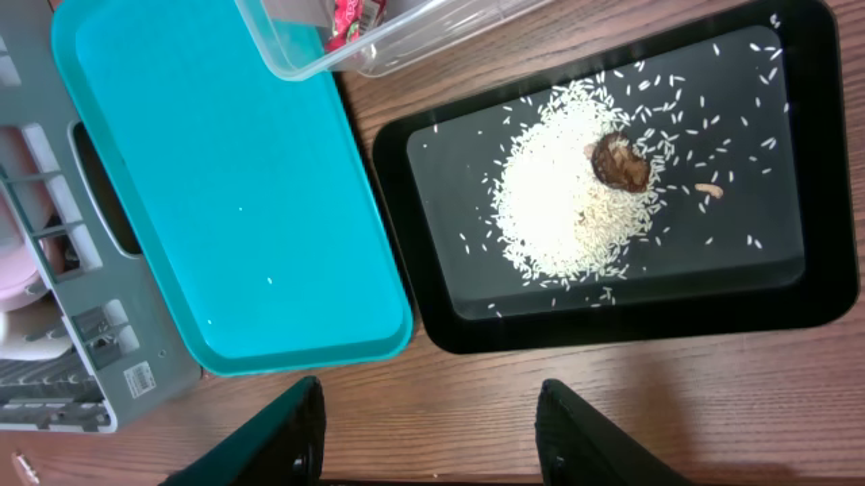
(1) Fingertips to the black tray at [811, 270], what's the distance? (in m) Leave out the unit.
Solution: 0.303
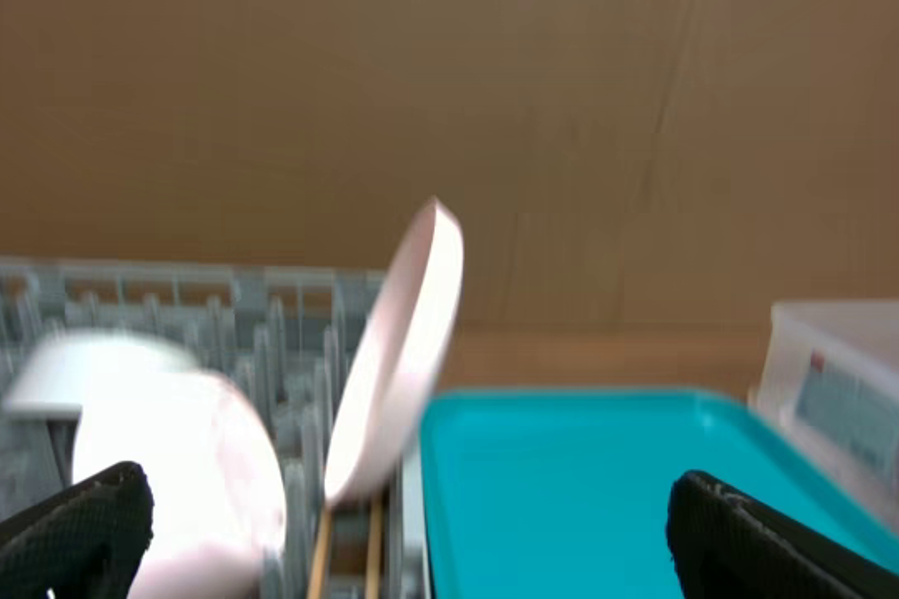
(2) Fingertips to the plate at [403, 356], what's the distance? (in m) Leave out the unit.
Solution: 0.142
